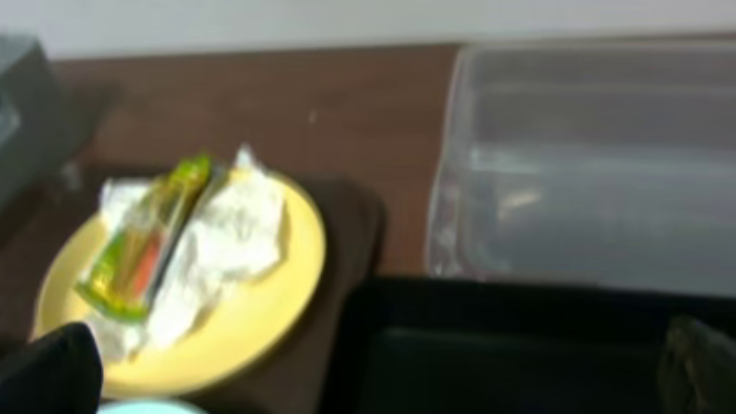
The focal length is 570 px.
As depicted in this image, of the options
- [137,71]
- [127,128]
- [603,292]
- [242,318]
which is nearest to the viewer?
[603,292]

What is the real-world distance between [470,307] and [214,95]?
361 millimetres

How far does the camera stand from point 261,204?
40.7 cm

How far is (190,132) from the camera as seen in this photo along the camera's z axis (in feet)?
1.72

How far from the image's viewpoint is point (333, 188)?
0.44m

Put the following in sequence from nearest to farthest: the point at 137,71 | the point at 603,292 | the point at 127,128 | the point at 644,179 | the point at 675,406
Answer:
1. the point at 675,406
2. the point at 603,292
3. the point at 644,179
4. the point at 127,128
5. the point at 137,71

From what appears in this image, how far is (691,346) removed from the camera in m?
0.09

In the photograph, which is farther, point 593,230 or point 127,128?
point 127,128

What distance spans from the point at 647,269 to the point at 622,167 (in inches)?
3.48

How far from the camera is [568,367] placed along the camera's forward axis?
0.32m

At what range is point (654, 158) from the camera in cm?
40.1

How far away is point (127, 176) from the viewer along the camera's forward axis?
18.69 inches

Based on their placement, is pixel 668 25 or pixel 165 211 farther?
pixel 668 25

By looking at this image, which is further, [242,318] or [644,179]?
[644,179]

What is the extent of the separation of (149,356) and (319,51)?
0.38 meters

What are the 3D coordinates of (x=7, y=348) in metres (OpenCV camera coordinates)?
(-0.229, 0.089, 0.367)

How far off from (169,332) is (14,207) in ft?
0.69

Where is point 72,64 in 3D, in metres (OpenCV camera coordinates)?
(-0.346, -0.167, 0.651)

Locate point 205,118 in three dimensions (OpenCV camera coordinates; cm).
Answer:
(-15.5, -8.5, 53.8)

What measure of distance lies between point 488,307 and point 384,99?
0.26m

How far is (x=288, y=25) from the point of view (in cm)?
60.4

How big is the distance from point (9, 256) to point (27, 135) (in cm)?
10.5

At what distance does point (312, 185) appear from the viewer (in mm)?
446
